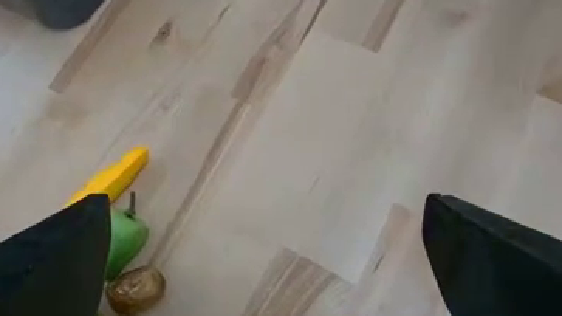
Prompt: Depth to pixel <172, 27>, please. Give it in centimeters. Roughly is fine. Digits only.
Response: 32

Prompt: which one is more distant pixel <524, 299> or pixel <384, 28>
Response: pixel <384, 28>

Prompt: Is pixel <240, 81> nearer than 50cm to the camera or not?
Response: Yes.

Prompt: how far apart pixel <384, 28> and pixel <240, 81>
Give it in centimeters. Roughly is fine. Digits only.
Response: 9

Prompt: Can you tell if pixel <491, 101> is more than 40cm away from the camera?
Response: No.

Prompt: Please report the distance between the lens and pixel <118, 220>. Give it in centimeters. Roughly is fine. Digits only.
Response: 25

